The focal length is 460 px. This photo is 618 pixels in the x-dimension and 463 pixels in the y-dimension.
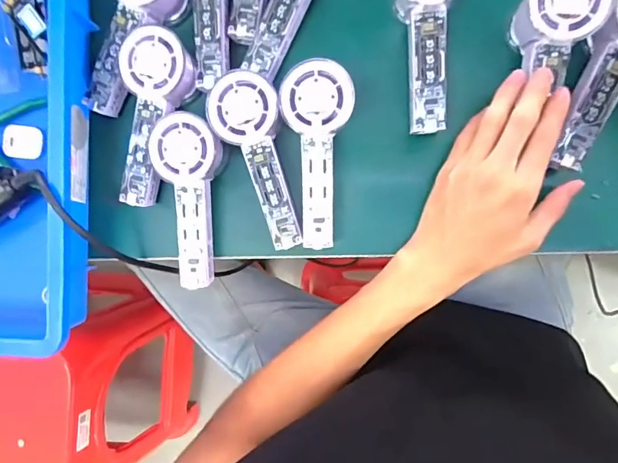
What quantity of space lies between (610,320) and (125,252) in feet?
3.797

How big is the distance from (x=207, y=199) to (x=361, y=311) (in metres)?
0.168

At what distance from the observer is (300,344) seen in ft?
1.371

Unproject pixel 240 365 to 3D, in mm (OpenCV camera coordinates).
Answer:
(-92, 179, 602)

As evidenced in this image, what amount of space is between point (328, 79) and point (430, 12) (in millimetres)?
98

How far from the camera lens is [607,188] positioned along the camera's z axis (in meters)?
0.415

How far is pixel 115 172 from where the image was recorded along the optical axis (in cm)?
44.4

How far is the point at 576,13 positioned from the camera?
1.184 ft

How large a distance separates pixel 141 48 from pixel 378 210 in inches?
9.80

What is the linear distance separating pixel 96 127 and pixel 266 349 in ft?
1.066

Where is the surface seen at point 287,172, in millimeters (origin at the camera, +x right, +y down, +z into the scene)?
(-21, -52, 422)

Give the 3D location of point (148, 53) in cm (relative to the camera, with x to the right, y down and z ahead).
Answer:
(-13.4, -14.7, 38.2)

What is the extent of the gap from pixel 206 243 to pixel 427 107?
21.9 cm

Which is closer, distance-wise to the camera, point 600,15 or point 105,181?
point 600,15

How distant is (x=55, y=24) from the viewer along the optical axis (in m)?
0.367

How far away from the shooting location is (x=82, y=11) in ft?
1.322

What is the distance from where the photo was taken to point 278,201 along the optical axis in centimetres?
39.6

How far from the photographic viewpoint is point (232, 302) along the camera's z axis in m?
0.610

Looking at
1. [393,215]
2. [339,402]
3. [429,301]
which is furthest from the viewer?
[393,215]

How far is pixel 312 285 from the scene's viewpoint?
0.912 m

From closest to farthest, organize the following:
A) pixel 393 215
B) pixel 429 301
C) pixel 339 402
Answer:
pixel 339 402
pixel 429 301
pixel 393 215

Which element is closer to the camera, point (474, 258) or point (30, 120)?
point (474, 258)

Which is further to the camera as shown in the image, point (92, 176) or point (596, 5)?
point (92, 176)
